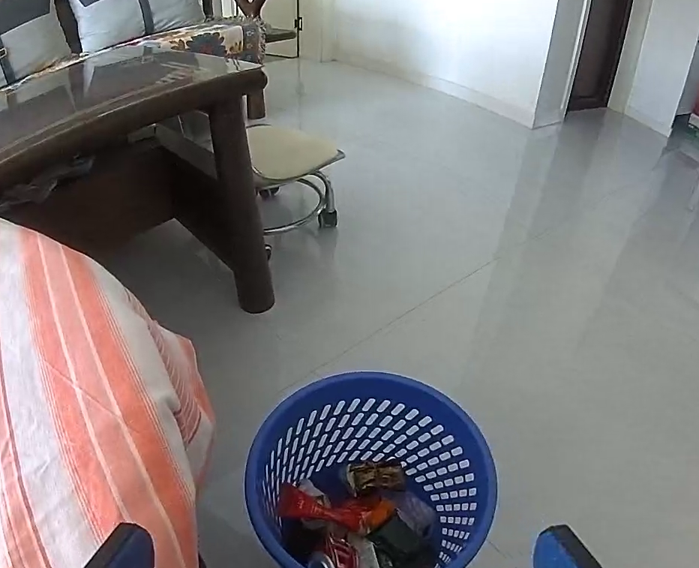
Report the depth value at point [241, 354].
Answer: 84 cm.
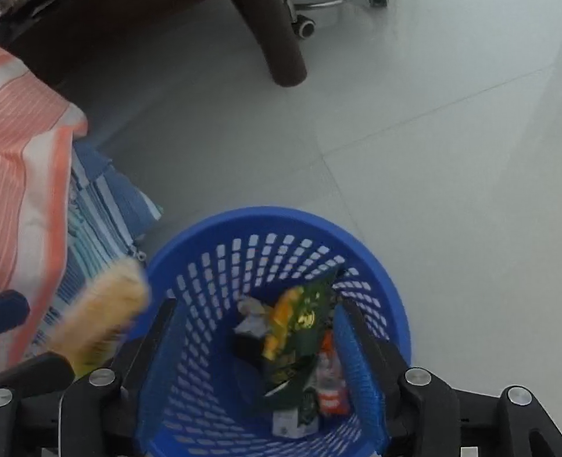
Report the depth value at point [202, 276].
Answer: 38 cm.
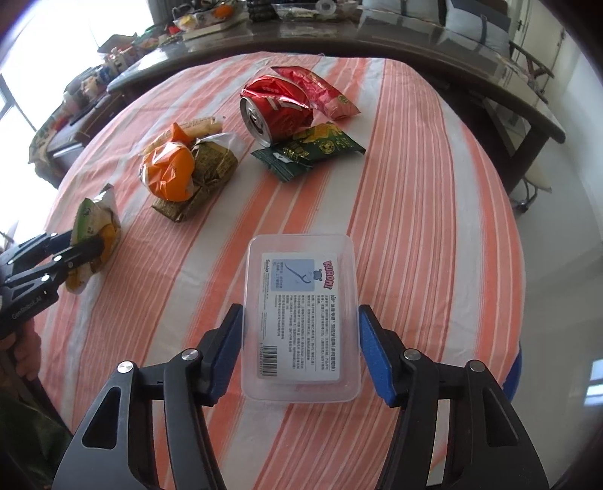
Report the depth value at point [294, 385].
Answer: 10 cm.
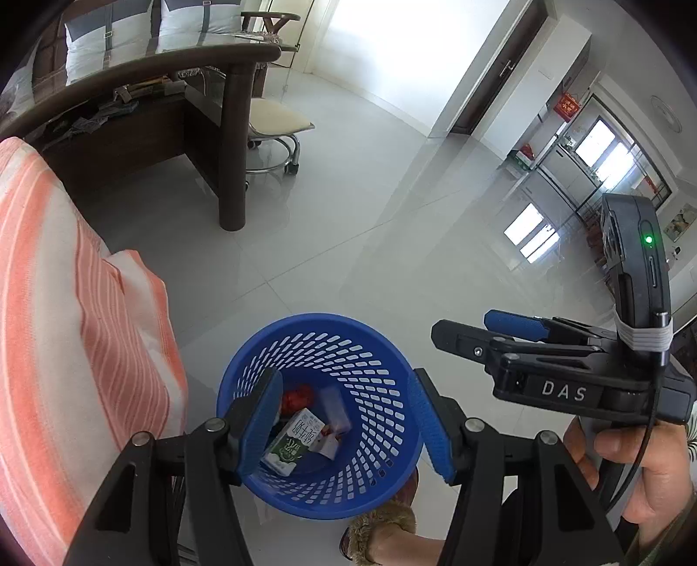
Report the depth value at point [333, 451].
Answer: 43 cm.
